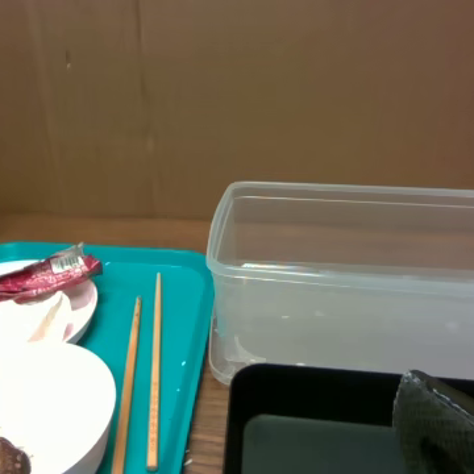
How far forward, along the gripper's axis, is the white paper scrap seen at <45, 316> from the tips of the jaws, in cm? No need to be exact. 25 centimetres more.
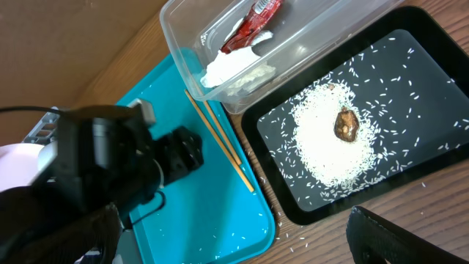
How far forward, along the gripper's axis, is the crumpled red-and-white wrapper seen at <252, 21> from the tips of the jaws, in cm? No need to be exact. 34 centimetres more.
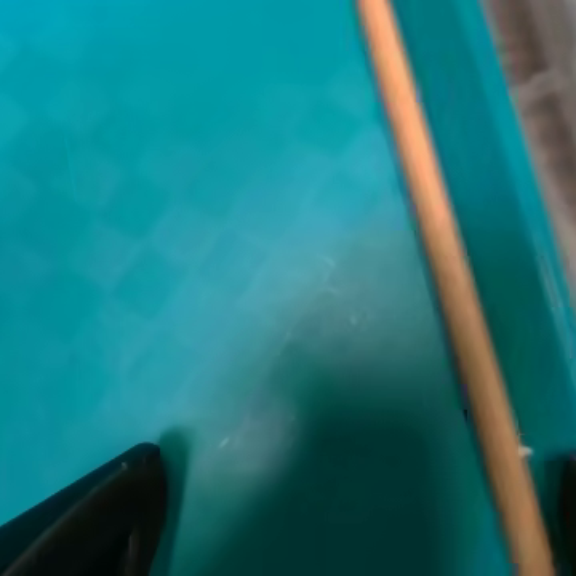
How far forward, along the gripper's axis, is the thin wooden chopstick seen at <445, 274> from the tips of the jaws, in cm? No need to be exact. 3 centimetres more.
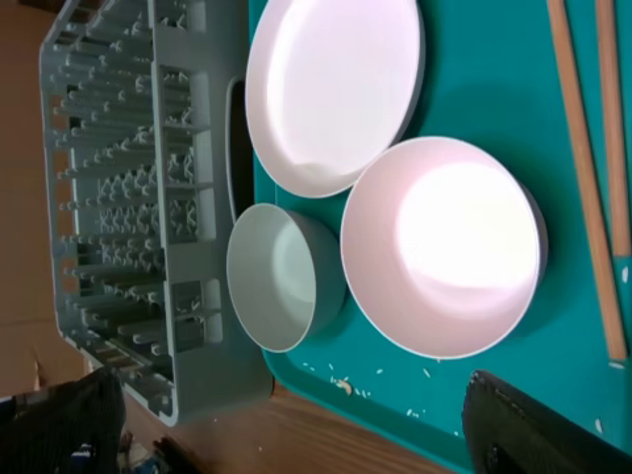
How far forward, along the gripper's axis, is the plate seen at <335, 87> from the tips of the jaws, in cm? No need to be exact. 28 centimetres more.
